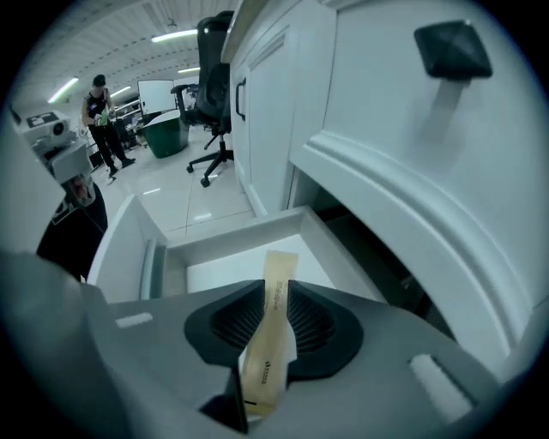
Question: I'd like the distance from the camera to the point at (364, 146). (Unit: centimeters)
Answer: 7.2

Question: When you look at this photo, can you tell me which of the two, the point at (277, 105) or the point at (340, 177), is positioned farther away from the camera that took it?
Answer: point at (277, 105)

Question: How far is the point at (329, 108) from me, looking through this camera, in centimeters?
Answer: 8.5

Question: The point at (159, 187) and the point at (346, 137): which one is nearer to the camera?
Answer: point at (346, 137)

